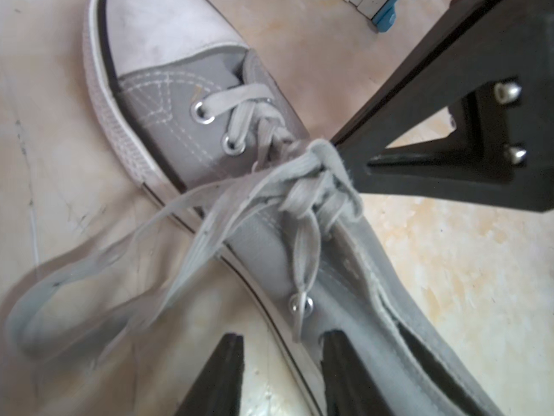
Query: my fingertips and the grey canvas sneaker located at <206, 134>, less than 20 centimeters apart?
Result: Yes.
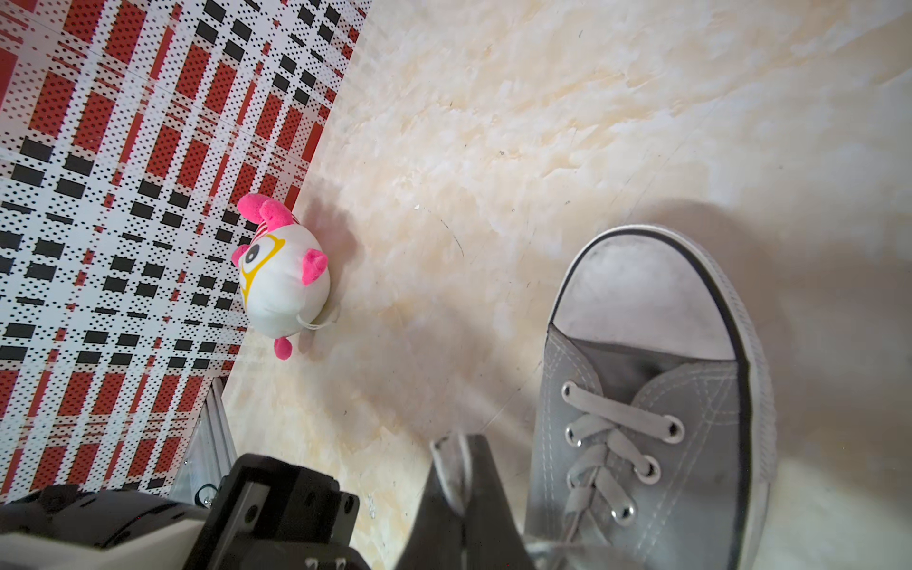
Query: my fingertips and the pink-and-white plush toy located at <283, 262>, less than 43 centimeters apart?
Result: Yes.
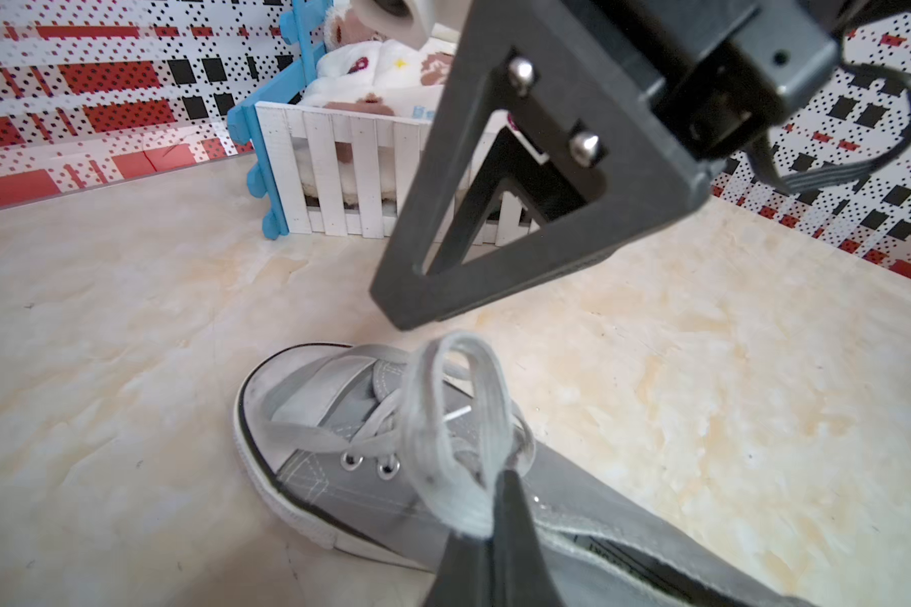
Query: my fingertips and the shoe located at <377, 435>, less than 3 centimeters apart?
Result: No.
